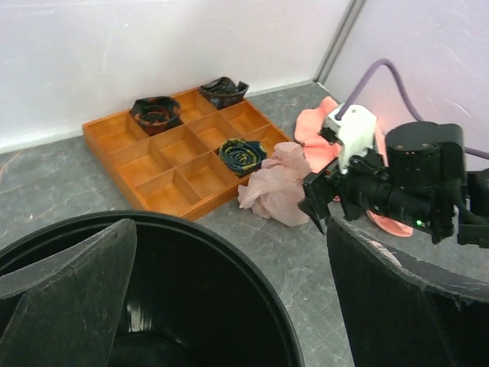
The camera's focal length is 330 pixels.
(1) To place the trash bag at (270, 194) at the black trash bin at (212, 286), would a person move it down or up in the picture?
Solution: Down
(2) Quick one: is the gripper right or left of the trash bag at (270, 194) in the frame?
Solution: Left
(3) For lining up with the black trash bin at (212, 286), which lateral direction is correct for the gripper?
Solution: Left
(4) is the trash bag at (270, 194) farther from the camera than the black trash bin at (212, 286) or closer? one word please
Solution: Farther
